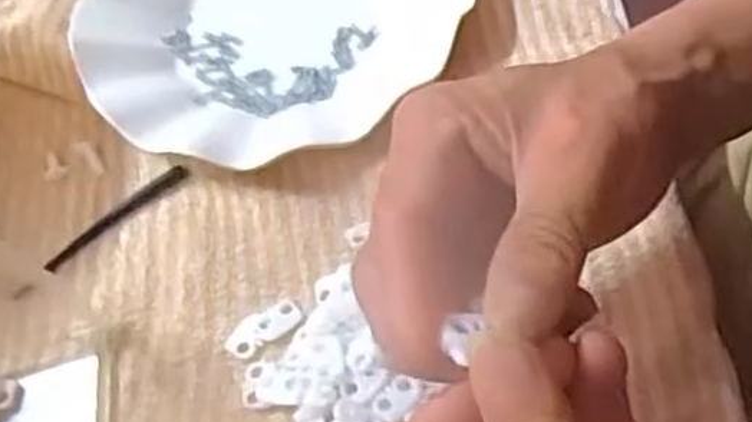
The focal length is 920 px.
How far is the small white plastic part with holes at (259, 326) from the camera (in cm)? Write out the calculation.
Opposite edges: (227, 351), (297, 305)
Real size ~ 3.3 cm
Apparent size = sqrt((297 - 227)**2 + (351 - 305)**2) = 84 px
Distance from the camera = focal length * real size / apparent size = 920 * 3.3 / 84 = 36.1 cm
